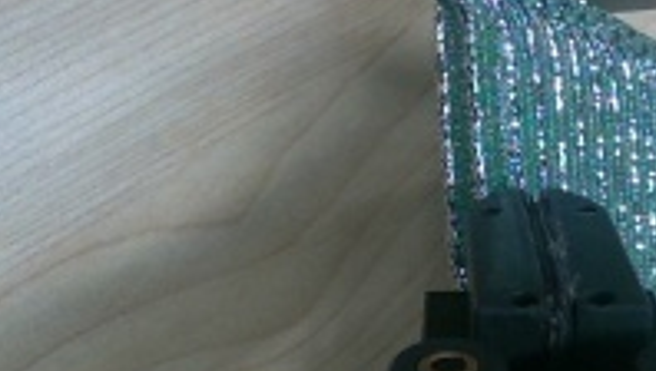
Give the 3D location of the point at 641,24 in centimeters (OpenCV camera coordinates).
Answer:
(8.0, -4.2, 17.5)

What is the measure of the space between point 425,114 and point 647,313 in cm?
9.6

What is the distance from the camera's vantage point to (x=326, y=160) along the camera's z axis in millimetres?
161

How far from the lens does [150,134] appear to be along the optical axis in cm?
15.8

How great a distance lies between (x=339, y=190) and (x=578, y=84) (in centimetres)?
5.6

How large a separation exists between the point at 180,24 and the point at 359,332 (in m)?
0.076

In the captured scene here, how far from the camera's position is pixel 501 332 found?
0.078 m

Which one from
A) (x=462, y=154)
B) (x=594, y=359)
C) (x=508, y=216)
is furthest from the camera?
(x=462, y=154)

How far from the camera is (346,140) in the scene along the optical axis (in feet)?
0.532

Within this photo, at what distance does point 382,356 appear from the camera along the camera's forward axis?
155 millimetres

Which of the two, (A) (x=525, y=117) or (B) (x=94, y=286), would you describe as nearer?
(A) (x=525, y=117)

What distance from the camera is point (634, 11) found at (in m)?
0.175

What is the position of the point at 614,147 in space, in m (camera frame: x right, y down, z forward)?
(0.058, -0.008, 0.139)

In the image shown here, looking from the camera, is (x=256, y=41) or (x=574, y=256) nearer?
(x=574, y=256)

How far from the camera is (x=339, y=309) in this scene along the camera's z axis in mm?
156

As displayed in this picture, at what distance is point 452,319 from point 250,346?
7.2 centimetres

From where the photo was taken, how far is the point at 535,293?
8.0 centimetres

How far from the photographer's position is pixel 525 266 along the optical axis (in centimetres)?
8.6

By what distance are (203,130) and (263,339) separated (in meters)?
0.045

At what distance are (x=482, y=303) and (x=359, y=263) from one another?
0.079m

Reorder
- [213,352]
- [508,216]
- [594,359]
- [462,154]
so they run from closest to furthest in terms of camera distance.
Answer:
[594,359] → [508,216] → [462,154] → [213,352]

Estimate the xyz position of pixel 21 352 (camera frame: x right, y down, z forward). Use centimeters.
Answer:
(-5.7, 3.2, 14.9)

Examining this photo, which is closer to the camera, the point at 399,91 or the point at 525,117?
the point at 525,117
